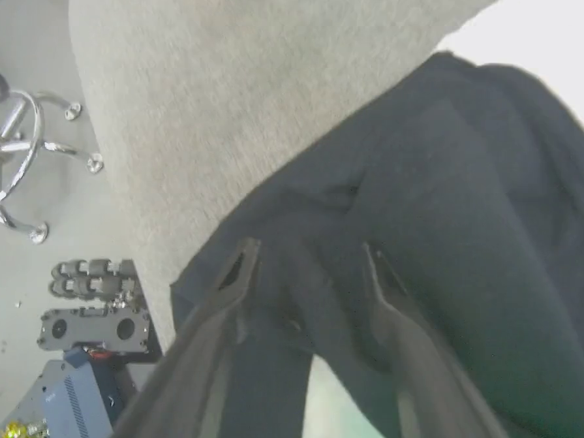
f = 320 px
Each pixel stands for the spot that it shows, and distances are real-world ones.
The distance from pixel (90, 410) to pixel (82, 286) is 0.186 m.
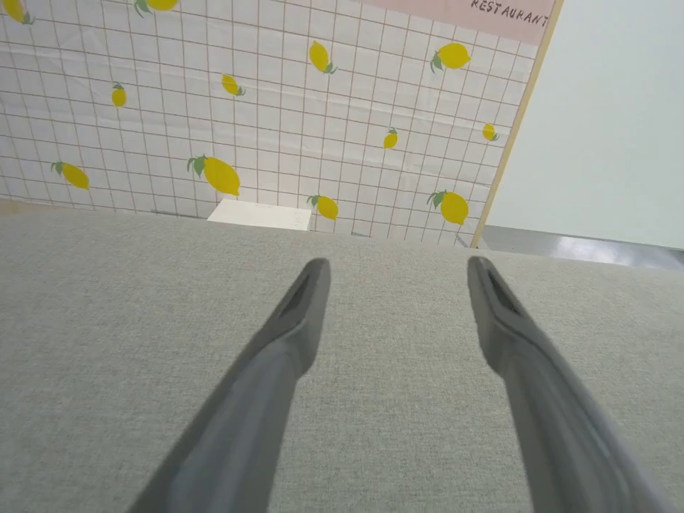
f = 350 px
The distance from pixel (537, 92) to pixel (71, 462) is 1.111 m.
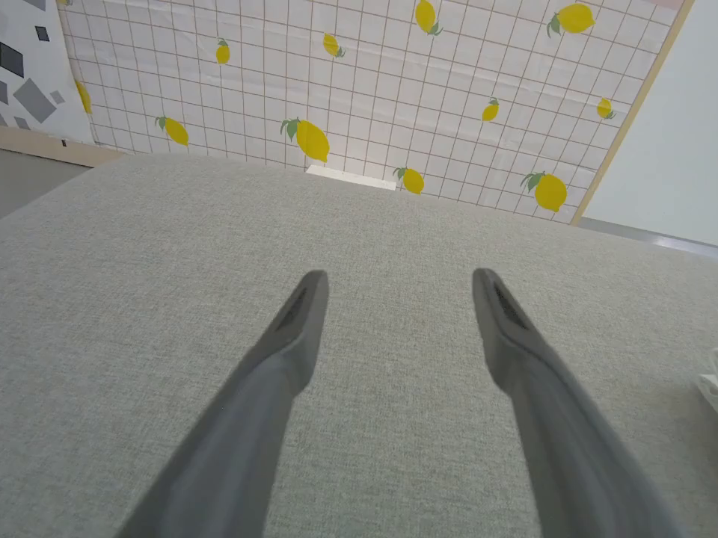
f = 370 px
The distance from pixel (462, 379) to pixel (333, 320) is 0.084 m.
